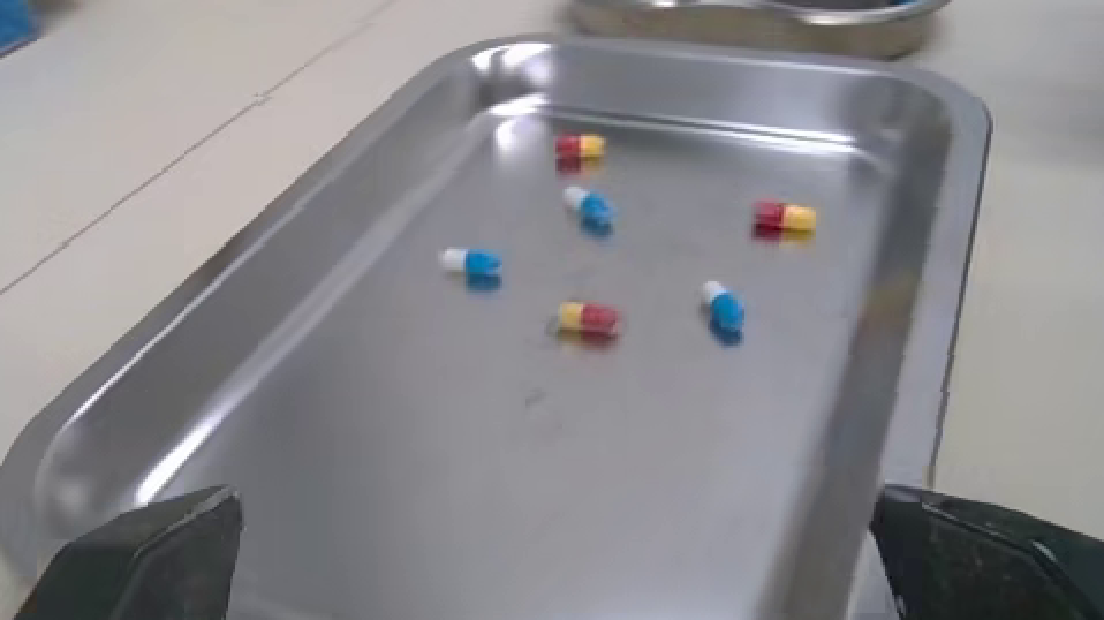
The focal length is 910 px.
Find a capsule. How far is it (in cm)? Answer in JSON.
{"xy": [584, 319], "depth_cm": 27.2}
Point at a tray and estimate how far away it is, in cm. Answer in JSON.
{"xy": [579, 572], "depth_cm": 21.0}
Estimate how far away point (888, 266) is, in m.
0.276
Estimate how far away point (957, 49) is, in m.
0.396
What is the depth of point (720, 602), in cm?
20.1
